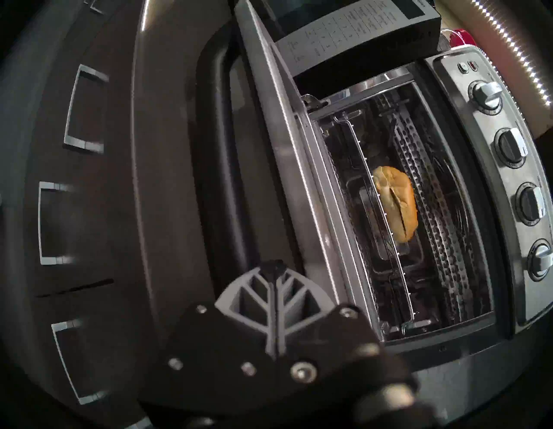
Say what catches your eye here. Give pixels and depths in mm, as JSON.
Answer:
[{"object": "golden-brown bagel", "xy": [396, 203], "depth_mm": 259}]

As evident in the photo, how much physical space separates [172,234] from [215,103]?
93 mm

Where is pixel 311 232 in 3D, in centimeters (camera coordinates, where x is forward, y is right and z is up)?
(10.3, 1.9, -1.1)

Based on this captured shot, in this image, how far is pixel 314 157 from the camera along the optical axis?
10.86 inches

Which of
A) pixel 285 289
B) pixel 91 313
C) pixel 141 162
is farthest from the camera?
pixel 91 313

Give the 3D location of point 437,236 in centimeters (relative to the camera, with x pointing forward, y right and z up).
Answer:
(33.8, 28.9, -4.7)

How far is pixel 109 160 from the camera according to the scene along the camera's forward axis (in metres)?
0.12

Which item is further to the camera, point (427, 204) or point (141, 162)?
point (427, 204)

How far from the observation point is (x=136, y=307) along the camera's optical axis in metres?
0.10

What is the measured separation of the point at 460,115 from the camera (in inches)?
8.34

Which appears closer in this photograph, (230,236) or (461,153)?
(230,236)

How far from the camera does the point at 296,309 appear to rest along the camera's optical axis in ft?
0.28

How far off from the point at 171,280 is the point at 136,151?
0.07 metres

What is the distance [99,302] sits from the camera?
126 mm

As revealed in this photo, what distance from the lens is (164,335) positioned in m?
0.10

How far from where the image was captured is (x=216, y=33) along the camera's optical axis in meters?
0.15

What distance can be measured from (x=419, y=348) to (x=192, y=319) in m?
0.29

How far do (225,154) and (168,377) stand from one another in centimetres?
11.9
